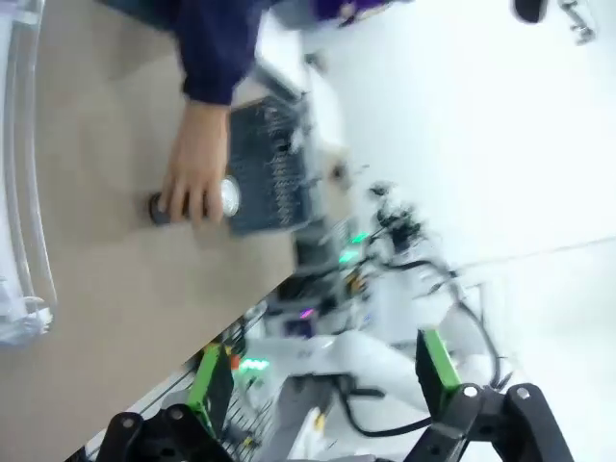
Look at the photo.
Query: Kindly provide the distance between the surface at column 88, row 238 and the surface at column 75, row 80.
Result: Around 0.7 feet.
Query: If I'm looking through this camera, how far away is the surface at column 397, row 61?
Result: Around 13.4 feet.
Query: Find the depth of the surface at column 75, row 80.
Result: Around 1.2 feet.
Query: The surface at column 390, row 116 and the surface at column 552, row 82: distance?
Result: Around 7.8 feet.
Query: Which one is deeper in the image, the surface at column 390, row 116 or the surface at column 166, row 108?
Result: The surface at column 390, row 116.
Query: Which of the surface at column 609, row 335 and the surface at column 88, row 238 is at the front, depth-wise?
Result: The surface at column 88, row 238.
Query: Tell me the distance between the camera and the surface at column 552, row 82.
Result: Around 11.4 feet.
